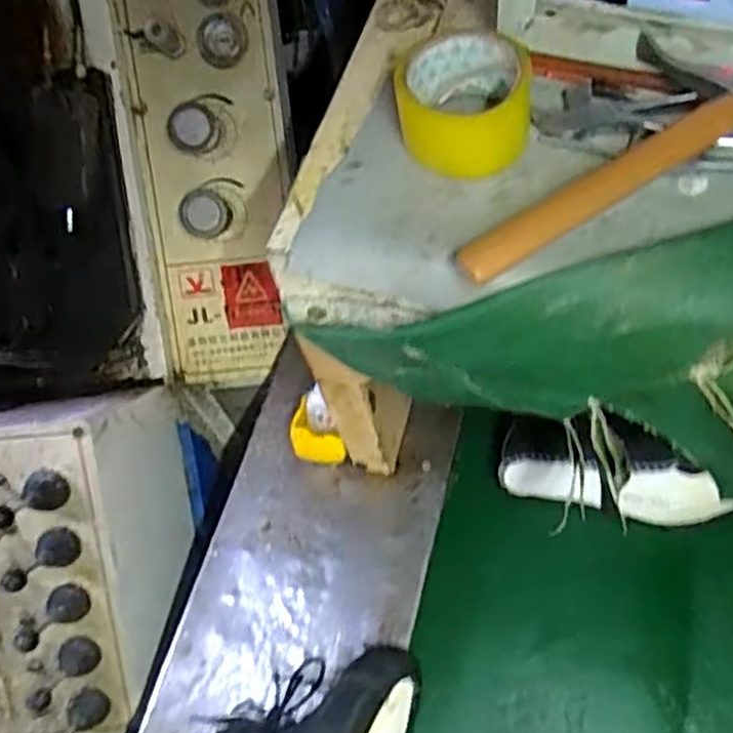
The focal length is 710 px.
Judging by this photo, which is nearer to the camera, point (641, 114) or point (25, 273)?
point (641, 114)

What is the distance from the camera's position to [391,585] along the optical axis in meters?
0.680

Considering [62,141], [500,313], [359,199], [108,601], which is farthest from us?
[62,141]

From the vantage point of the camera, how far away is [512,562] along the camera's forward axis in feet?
2.318

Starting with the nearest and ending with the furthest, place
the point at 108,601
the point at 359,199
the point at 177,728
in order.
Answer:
the point at 359,199 → the point at 177,728 → the point at 108,601

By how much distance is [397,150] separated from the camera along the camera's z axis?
503mm

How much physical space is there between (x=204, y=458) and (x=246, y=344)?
0.606 feet

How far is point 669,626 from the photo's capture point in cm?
65.7

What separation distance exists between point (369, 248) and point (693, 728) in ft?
1.734

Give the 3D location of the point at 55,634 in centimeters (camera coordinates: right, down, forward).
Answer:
(-31.6, 27.6, 74.9)

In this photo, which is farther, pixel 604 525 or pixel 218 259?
pixel 218 259

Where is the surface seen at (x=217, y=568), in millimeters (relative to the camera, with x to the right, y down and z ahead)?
(-149, 207, 729)

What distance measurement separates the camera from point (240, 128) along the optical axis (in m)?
0.895

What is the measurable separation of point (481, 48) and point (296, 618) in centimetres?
52.8

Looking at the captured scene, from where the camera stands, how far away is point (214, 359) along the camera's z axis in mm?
940

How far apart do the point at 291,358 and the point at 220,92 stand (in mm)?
335

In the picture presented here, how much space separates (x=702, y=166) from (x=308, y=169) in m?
0.266

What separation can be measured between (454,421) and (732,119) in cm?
43.4

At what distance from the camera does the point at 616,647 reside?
2.162 ft

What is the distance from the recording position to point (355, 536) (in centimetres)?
72.0

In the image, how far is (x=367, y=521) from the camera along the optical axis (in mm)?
728

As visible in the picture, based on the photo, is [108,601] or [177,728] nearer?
[177,728]

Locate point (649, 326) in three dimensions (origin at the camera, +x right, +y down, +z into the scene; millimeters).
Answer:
(172, -24, 416)
